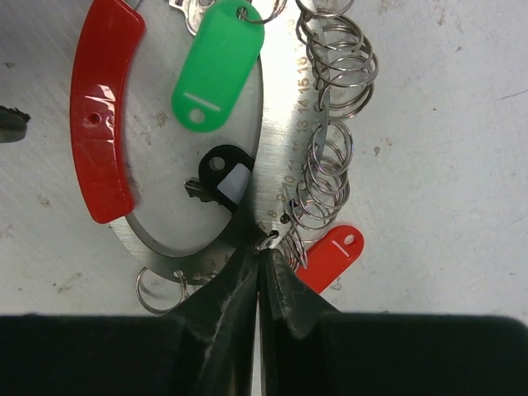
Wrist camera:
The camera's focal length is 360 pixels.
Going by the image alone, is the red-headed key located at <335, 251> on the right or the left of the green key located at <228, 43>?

right

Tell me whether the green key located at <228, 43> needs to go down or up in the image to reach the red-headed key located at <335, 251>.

down

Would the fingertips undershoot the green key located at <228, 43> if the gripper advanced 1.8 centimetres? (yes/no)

Yes.

